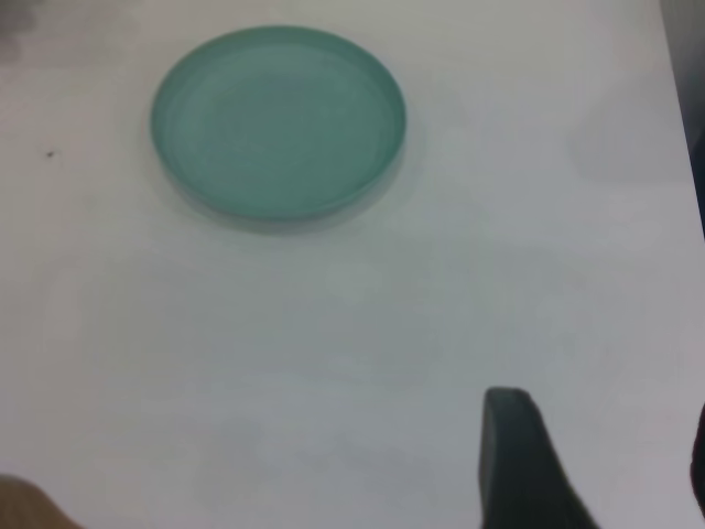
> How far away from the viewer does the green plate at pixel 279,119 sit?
about 55.9 cm
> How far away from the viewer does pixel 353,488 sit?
about 41.5 cm
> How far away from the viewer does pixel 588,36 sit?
about 63.9 cm
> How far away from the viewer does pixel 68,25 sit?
about 60.9 cm
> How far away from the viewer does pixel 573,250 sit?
about 51.4 cm
